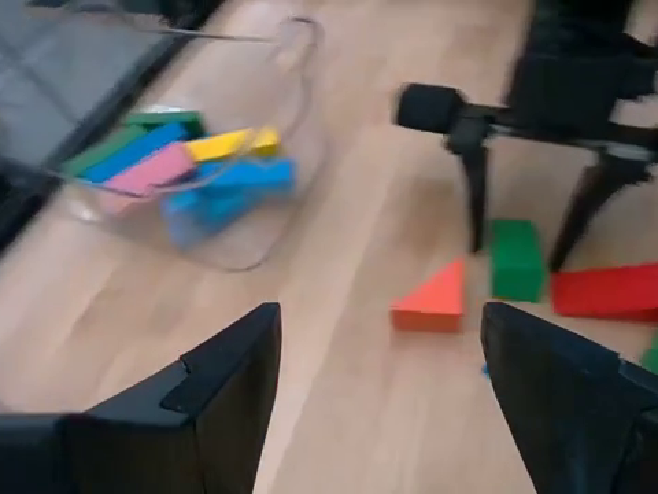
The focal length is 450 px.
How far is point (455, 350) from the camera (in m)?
0.27
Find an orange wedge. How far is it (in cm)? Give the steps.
Position in the image: (436, 298)
Edge pixels: (405, 296), (462, 296)
Apparent span = 462 - 405 = 57 px
True span: about 3.4 cm
Distance = focal length * true span / apparent span = 450 * 3.4 / 57 = 26.8 cm
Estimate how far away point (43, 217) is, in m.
0.40
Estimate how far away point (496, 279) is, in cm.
28.1
